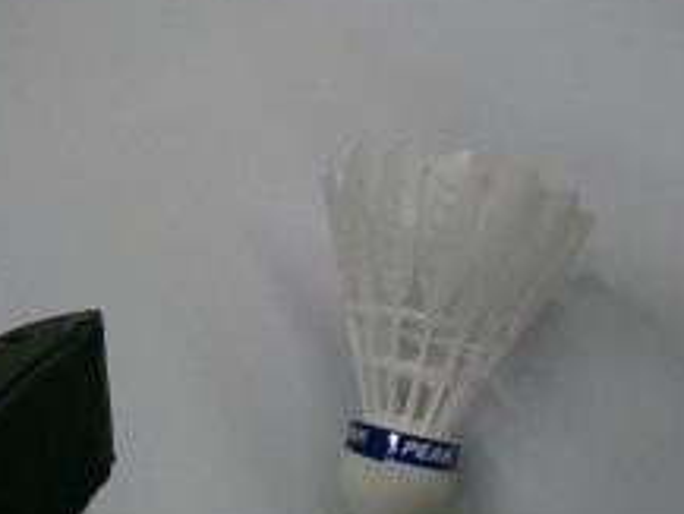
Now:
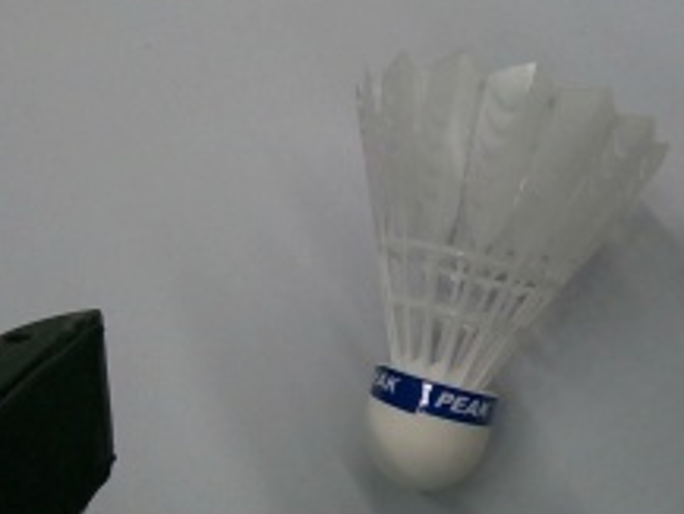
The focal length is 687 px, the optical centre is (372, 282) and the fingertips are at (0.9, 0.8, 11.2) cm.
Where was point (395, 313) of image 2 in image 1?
[364, 371]
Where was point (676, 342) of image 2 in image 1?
[624, 388]
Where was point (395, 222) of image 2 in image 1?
[360, 290]
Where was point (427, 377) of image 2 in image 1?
[394, 428]
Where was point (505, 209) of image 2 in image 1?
[455, 275]
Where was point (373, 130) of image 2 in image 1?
[338, 211]
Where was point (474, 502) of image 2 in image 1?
out of view
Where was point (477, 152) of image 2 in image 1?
[426, 227]
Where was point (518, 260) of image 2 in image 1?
[469, 319]
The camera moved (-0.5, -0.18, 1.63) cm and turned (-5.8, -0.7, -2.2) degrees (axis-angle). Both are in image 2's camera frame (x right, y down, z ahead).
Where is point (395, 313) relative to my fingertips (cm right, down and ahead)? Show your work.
Same point in image 1: (364, 371)
Lens distortion: small
Without the rotation = (364, 371) rotated by (5.8, 0.7, 2.2) degrees = (370, 301)
Shift in x = 370 - 395 = -25 px
Pixels from centre = 370 - 372 = -2 px
Depth = (focal length * move right - pixels from centre * move ahead) / shift = (687 * (-0.5) - (-2) * 1.63) / (-25) = (-343.5 - (-3.26)) / (-25) = -340.24 / (-25) = 13.6 cm
Right of the camera = (x - centre x) * depth / focal length = (395 - 372) * 13.6 / 687 = 0.5 cm
Down from the camera = (y - centre y) * depth / focal length = (313 - 282) * 13.6 / 687 = 0.6 cm
From the fingertips = (right, down, depth) - fingertips = (0.5, 0.6, 13.6) - (0.9, 0.8, 11.2) = (-0.4, -0.2, 2.4) cm
Between the fingers? no
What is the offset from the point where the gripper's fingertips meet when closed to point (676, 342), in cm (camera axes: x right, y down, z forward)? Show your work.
Same point in image 1: (624, 388)
Lens distortion: small
Without the rotation = (624, 388) rotated by (5.8, 0.7, 2.2) degrees = (628, 328)
Shift in x = 628 - 676 = -48 px
Pixels from centre = 628 - 372 = 256 px
Depth = (focal length * move right - pixels from centre * move ahead) / shift = (687 * (-0.5) - 256 * 1.63) / (-48) = (-343.5 - 417.28) / (-48) = -760.78 / (-48) = 15.8 cm
Right of the camera = (x - centre x) * depth / focal length = (676 - 372) * 15.8 / 687 = 7.0 cm
Down from the camera = (y - centre y) * depth / focal length = (342 - 282) * 15.8 / 687 = 1.4 cm
From the fingertips = (right, down, depth) - fingertips = (7.0, 1.4, 15.8) - (0.9, 0.8, 11.2) = (6.1, 0.6, 4.6) cm
Between the fingers? no
